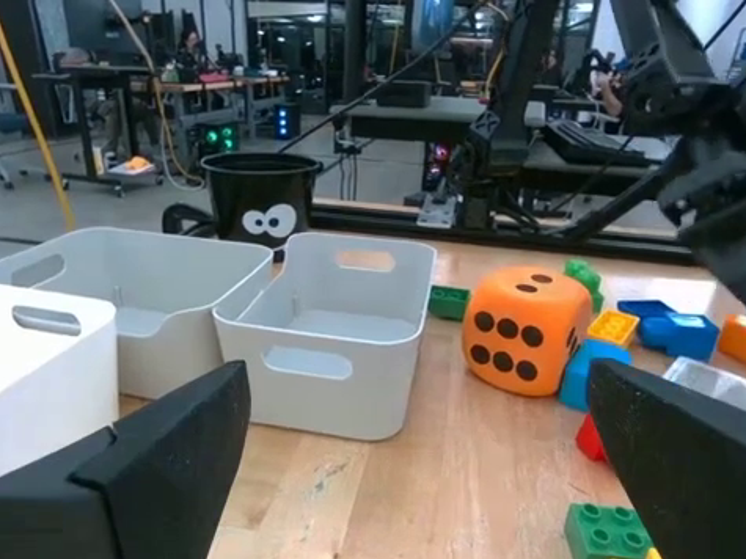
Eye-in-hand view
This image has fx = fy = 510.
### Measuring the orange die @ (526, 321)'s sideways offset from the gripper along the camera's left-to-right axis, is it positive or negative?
positive

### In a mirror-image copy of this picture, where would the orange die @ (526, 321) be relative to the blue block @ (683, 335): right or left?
right

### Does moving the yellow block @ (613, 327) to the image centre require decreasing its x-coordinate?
yes

